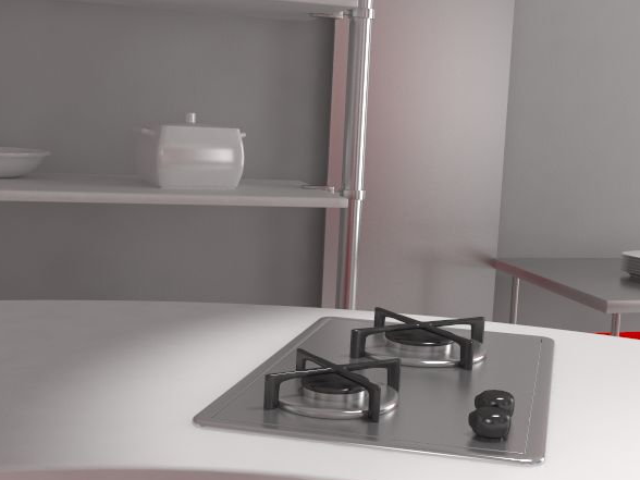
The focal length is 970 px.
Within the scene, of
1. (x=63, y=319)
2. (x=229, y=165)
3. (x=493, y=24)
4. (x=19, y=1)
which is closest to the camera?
(x=63, y=319)

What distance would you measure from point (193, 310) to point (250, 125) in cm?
176

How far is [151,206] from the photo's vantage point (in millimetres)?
2946

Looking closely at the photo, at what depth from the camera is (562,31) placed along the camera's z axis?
3.21 meters

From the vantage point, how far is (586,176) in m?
3.32

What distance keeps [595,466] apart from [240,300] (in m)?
2.34

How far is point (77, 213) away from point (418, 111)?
1.08 m

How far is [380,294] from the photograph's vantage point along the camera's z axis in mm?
3106

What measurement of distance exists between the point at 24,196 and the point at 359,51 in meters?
0.98

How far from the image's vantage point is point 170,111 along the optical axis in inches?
115

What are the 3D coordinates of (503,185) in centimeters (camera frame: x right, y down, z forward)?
(62, -19, 324)

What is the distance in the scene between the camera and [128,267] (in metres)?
2.96

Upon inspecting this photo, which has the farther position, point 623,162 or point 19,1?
point 623,162

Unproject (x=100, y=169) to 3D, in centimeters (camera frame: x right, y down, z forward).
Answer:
(-64, -21, 289)

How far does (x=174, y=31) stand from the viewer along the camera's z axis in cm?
289

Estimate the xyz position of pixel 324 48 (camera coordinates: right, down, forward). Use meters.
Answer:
(0.02, -0.60, 3.01)

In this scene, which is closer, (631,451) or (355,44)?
(631,451)

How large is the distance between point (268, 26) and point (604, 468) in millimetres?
2377

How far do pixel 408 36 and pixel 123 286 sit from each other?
116 centimetres

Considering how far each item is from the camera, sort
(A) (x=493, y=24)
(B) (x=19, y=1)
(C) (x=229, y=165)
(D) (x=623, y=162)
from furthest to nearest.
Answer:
(D) (x=623, y=162) > (A) (x=493, y=24) > (B) (x=19, y=1) > (C) (x=229, y=165)

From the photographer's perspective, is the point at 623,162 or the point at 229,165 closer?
the point at 229,165

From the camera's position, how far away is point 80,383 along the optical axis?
37.3 inches

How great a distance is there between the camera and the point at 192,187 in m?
2.55
